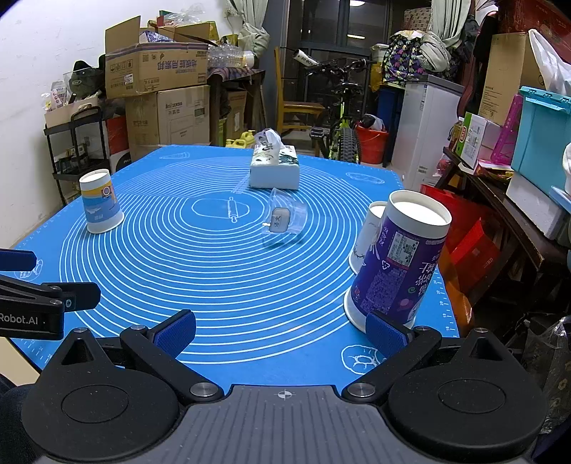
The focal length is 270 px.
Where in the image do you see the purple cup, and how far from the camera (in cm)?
(400, 261), 19.3 cm

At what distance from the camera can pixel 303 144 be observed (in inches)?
91.11

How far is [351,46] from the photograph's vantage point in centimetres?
231.6

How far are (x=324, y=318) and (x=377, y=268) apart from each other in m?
0.08

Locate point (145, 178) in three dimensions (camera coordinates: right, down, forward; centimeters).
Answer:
(-30.4, -15.7, 50.8)

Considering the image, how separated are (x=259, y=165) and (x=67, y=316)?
37.9 cm

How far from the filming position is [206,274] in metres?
0.29

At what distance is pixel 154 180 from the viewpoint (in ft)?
1.65

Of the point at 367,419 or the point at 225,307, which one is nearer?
the point at 367,419

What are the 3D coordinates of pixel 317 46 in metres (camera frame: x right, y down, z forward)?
(0.354, -2.341, 2.387)

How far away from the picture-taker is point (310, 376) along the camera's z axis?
0.20m

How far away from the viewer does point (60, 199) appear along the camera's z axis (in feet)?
3.40

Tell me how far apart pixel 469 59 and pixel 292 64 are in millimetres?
1735

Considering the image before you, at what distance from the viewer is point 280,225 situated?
0.33 m

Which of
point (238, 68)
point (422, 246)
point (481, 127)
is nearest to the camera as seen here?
point (422, 246)

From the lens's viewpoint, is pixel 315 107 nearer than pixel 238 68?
No

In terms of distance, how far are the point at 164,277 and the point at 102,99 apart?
3.841 ft

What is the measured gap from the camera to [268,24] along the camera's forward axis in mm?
1712
